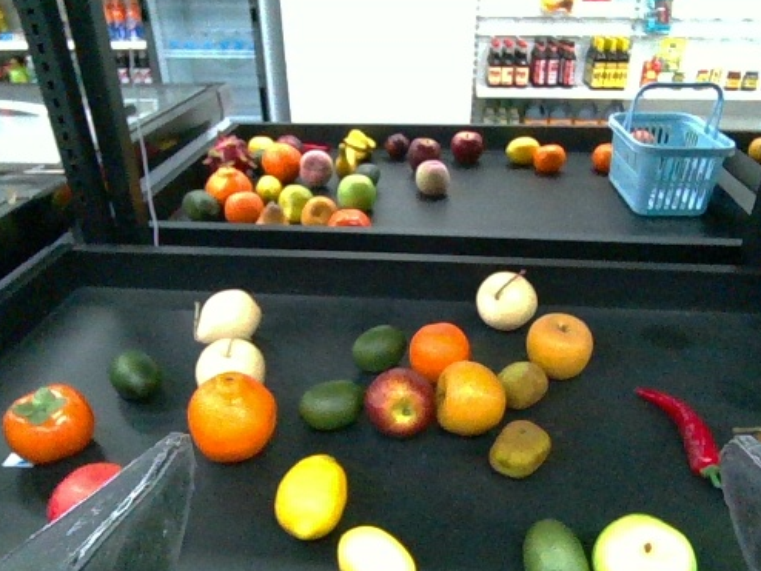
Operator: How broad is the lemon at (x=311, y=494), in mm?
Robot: 80 mm.
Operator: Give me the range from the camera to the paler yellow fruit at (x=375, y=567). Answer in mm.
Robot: 528 mm.
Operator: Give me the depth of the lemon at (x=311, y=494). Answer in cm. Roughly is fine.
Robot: 58 cm.
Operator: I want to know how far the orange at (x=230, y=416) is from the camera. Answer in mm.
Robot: 651 mm.
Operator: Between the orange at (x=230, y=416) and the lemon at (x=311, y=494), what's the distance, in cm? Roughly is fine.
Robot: 14 cm.
